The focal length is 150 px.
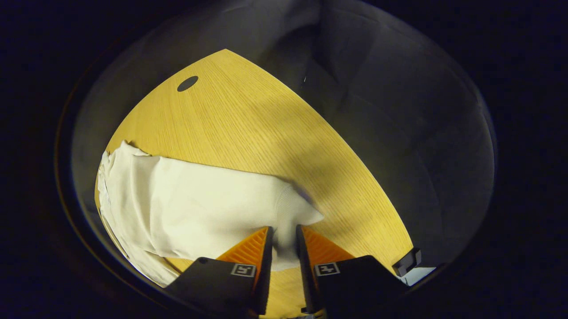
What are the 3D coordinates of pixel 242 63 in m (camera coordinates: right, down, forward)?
(-0.086, -0.231, 0.208)

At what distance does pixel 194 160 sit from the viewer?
0.155m

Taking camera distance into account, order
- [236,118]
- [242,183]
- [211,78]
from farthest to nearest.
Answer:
[211,78] > [236,118] > [242,183]

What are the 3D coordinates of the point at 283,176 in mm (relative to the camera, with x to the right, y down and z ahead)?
(-1, 15, 150)

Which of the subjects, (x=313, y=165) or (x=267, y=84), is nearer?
(x=313, y=165)

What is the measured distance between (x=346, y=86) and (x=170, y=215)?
580 mm

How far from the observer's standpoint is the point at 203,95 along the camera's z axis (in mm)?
186

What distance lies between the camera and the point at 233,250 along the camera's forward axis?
81mm

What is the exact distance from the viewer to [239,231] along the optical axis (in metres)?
0.125

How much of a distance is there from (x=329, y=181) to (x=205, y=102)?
225 millimetres

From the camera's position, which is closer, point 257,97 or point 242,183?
point 242,183

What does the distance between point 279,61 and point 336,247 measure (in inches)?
23.82

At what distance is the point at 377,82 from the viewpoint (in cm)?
27.7

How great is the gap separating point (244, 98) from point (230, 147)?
0.292ft

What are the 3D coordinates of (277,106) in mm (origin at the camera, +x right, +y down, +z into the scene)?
(-10, -84, 174)

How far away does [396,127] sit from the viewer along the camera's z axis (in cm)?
33.9

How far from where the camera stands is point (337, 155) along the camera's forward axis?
155 mm

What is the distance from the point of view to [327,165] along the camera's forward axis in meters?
0.152

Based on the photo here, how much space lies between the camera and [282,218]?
12.9 centimetres

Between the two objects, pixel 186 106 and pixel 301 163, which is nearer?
pixel 301 163

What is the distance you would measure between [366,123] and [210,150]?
1.642ft

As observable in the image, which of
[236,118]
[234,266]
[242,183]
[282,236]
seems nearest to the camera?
[234,266]

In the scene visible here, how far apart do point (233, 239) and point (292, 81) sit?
0.631 metres
